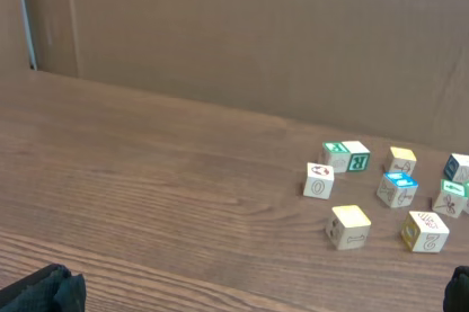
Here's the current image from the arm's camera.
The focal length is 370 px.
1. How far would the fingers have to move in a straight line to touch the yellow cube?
about 271 millimeters
